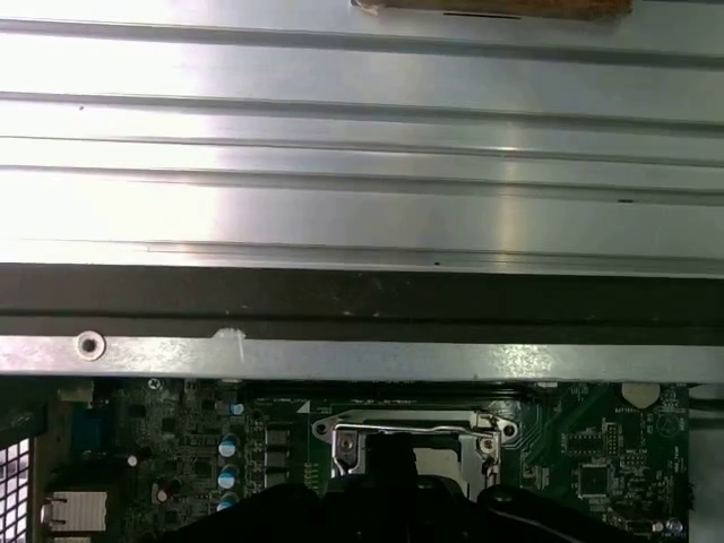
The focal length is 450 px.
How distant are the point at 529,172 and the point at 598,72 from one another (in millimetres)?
69

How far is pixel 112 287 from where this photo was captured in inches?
2.85

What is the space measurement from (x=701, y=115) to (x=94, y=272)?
1.034 ft

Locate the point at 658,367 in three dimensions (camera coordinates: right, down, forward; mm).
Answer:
(52, 16, 78)

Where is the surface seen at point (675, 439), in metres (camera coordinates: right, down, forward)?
(0.164, 0.085, 0.230)

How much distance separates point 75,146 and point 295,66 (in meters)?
0.128

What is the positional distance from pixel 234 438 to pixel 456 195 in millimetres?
175

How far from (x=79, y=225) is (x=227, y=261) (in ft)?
0.267

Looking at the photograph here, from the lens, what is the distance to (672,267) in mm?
261

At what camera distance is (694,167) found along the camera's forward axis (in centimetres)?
25.9

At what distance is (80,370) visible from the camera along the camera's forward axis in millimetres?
73

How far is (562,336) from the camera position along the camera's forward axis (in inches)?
3.01

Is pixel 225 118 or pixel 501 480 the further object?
pixel 225 118

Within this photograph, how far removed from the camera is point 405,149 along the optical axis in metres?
0.250

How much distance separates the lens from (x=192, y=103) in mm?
244

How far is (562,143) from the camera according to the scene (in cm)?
25.4

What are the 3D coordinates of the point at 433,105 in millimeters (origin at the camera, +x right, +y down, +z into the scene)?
(41, -95, 249)

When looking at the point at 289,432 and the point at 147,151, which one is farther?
the point at 147,151

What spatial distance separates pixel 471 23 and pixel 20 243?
27.5 cm

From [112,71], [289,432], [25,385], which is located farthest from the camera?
[112,71]

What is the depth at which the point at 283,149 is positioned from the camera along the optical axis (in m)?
0.247

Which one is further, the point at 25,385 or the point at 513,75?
the point at 513,75

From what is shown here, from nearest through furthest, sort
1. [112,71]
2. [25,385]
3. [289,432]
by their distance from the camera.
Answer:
[25,385], [289,432], [112,71]
